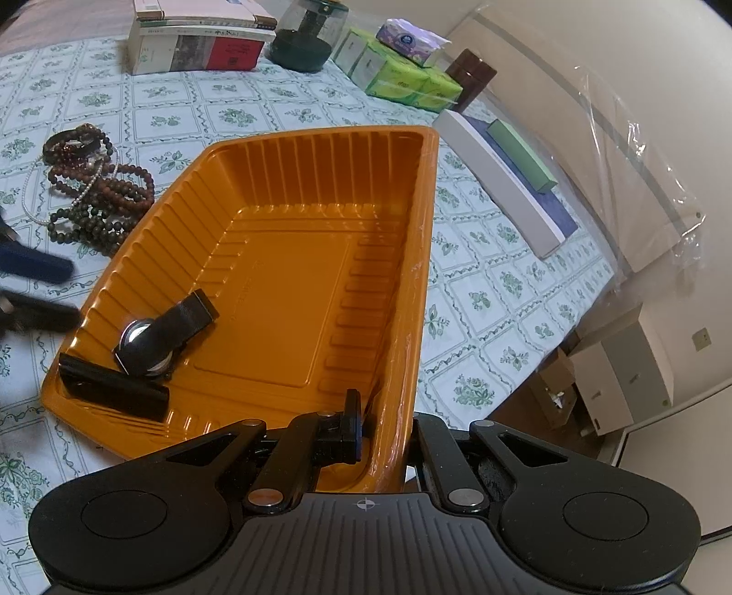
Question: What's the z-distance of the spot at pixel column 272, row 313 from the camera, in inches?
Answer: 8.2 inches

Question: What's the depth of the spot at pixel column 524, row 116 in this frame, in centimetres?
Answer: 126.2 centimetres

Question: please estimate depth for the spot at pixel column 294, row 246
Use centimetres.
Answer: 24.1 centimetres

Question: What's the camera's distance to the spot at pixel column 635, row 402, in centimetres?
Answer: 102.3 centimetres

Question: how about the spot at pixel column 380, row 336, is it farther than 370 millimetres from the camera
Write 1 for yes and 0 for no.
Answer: 0

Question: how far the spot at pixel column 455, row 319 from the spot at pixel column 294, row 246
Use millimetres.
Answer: 211 millimetres

